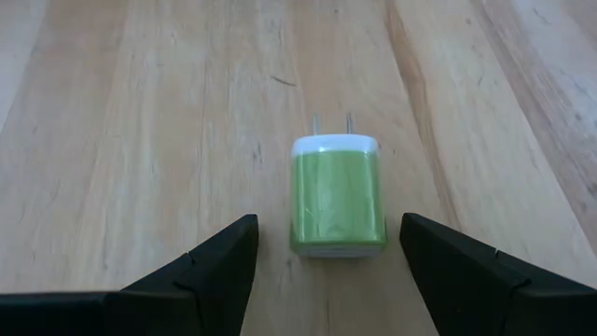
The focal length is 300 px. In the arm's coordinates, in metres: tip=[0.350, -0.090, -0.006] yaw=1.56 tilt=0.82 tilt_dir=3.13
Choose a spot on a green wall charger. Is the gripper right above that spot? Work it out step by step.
Green wall charger: at (337, 194)
Where the gripper would land: (328, 223)
Gap right in the image ≈ 0.001 m
Gap up in the image ≈ 0.000 m
Image right, in the arm's axes = (cos(yaw), sin(yaw)) = (cos(1.56), sin(1.56)) = (0.011, 1.000)
Image up, in the arm's axes = (-sin(yaw), cos(yaw)) = (-1.000, 0.011)
Move = gap right × image right + gap up × image up = 0.001 × (0.011, 1.000) + 0.000 × (-1.000, 0.011) = (0.000, 0.001) m
Target = tip + move = (0.350, -0.090) + (0.000, 0.001) = (0.350, -0.089) m
Distance to move = √(0.000² + 0.001²) = 0.001 m
Lined up (within 0.02 m)? 0.001 < 0.02, so yes
